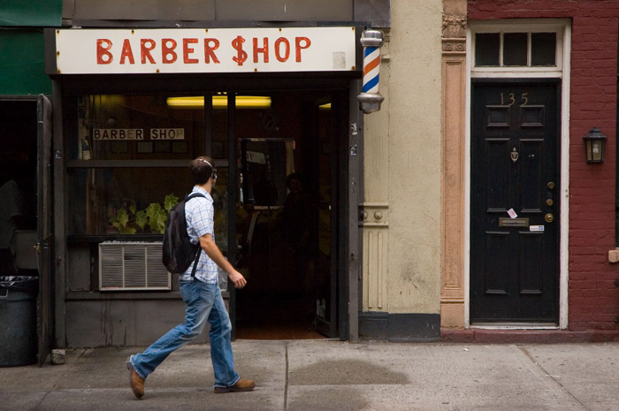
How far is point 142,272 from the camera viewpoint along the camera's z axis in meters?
8.44

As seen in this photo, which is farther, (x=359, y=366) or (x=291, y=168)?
(x=291, y=168)

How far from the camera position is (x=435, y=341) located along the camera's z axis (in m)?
8.61

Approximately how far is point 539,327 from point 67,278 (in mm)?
4923

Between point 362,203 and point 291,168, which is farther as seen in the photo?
point 291,168

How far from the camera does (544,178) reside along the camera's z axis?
8664mm

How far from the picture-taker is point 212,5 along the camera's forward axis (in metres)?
8.32

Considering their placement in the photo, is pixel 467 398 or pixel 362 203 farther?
pixel 362 203

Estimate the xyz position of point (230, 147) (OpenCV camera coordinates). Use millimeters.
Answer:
(-813, -600, 8531)

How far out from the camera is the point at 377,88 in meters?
7.93

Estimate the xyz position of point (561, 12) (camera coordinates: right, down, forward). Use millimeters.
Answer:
(2554, -1950, 8398)

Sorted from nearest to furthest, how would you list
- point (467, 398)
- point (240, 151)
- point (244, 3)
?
point (467, 398), point (244, 3), point (240, 151)

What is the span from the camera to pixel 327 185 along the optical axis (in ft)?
29.5

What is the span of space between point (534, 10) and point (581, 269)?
2690mm

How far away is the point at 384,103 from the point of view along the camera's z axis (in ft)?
27.8

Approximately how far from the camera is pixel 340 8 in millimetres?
8359

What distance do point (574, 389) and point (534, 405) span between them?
63cm

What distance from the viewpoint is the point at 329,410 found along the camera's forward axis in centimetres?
644

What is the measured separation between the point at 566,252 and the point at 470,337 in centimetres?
133

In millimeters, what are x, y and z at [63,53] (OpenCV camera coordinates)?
(-2372, -1465, 7996)

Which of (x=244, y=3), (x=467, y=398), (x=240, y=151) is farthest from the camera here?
(x=240, y=151)

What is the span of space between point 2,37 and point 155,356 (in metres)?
3.76

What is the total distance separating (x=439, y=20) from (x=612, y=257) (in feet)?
9.85
